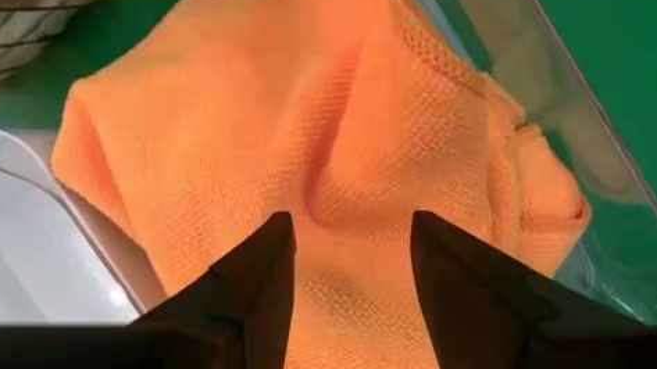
Point (406, 82) sits 5.1 in from the camera.
Of point (31, 36) and point (389, 111), the one nearer the lens is point (389, 111).
The 3D distance between point (131, 45) and point (441, 147) comes to 7.0 in.
The camera's distance to point (442, 57) comes out to 5.1 in.
Judging by eye, point (131, 45) is 9.0 in from the camera.
The depth at point (61, 268) is 10.2 in.
Measured from the camera, point (441, 147) is 5.3 in away.
The Euclidean distance from point (442, 57) to point (61, 268) measures 9.6 in.
